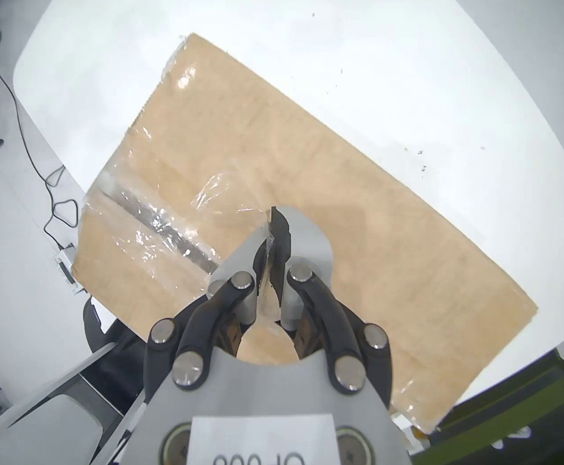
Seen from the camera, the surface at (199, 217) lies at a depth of 6 inches.
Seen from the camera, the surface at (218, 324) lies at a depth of 3 inches.
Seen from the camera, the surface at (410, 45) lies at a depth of 9 inches.
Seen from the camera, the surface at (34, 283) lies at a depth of 48 inches.
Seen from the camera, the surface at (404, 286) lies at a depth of 6 inches.
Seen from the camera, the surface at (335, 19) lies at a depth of 10 inches.
